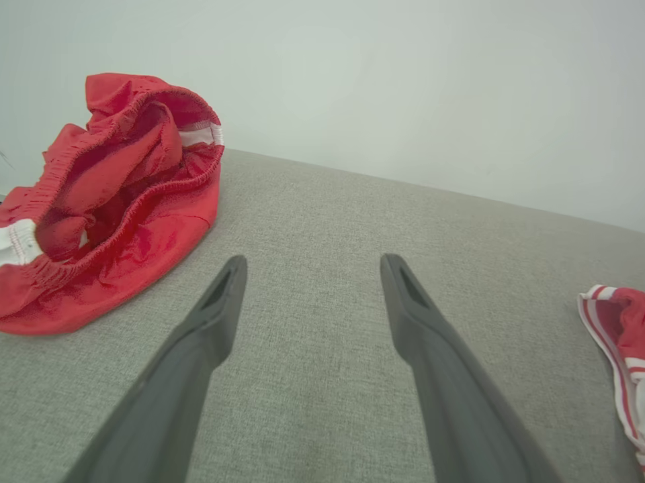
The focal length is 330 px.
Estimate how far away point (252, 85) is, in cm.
56.7
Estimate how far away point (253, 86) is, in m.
0.568
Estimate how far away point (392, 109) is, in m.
0.558
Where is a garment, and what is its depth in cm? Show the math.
Pixel: (87, 233)
Edges: (7, 331), (194, 95)
Span in pixels = √((194 - 7)² + (331 - 95)²) = 301 px
Real span ≈ 20.3 cm
Depth = focal length · real span / span in pixels = 330 · 20.3 / 301 = 22.3 cm
